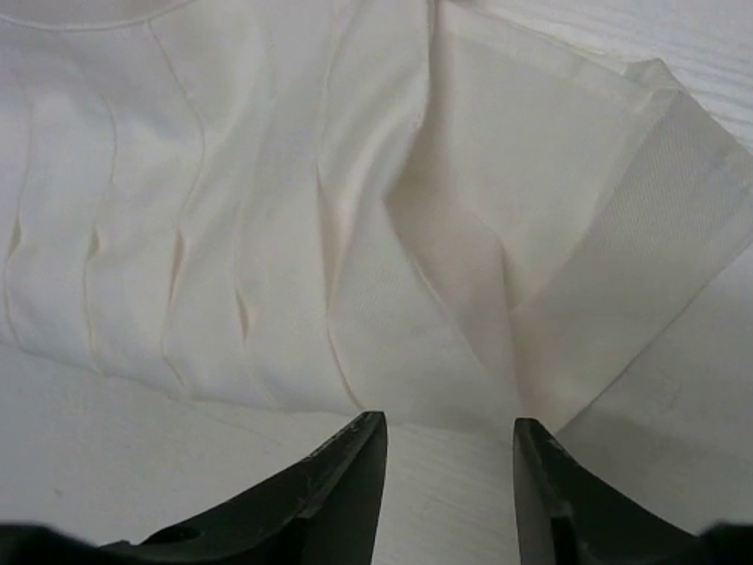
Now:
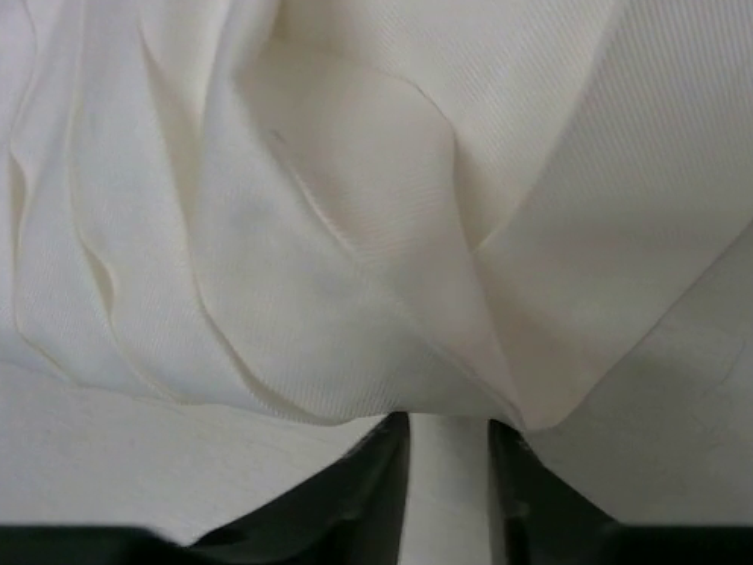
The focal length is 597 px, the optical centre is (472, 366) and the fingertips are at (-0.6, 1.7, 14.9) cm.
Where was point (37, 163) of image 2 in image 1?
[196, 237]
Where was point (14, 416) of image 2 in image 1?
[97, 433]
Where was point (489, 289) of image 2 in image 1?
[516, 338]
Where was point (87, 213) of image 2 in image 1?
[248, 273]
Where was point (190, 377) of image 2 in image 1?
[301, 388]
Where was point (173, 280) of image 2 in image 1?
[310, 321]
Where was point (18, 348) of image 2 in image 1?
[155, 367]
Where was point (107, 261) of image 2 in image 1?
[250, 305]
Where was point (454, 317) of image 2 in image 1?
[493, 353]
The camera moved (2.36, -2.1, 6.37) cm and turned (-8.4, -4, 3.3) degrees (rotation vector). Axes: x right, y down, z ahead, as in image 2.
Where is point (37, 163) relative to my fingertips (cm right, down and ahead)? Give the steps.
Match in image 1: (196, 237)
Lens distortion: small
Without the rotation = (196, 237) rotated by (8.4, 4, -3.3) degrees = (226, 163)
Shift in x = 226 - 37 = 189 px
Pixels from centre = 226 - 472 = -246 px
Depth = (focal length · move right - pixels from centre · move ahead) / shift = (597 · 2.36 - (-246) · 6.37) / 189 = (1408.92 - (-1567.02)) / 189 = 2975.94 / 189 = 15.7 cm
Right of the camera ≈ -11.6 cm
Down from the camera ≈ -5.5 cm
From the fingertips = (right, down, depth) - fingertips = (-11.6, -5.5, 15.7) - (-0.6, 1.7, 14.9) = (-11.0, -7.2, 0.8) cm
Between the fingers? no
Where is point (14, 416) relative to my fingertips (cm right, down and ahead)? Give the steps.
Match in image 1: (97, 433)
Lens distortion: small
Without the rotation = (97, 433) rotated by (8.4, 4, -3.3) degrees = (157, 364)
Shift in x = 157 - 14 = 143 px
Pixels from centre = 157 - 472 = -315 px
Depth = (focal length · move right - pixels from centre · move ahead) / shift = (597 · 2.36 - (-315) · 6.37) / 143 = (1408.92 - (-2006.55)) / 143 = 3415.47 / 143 = 23.9 cm
Right of the camera ≈ -18.6 cm
Down from the camera ≈ 2.1 cm
From the fingertips = (right, down, depth) - fingertips = (-18.6, 2.1, 23.9) - (-0.6, 1.7, 14.9) = (-18.0, 0.4, 9.0) cm
Between the fingers? no
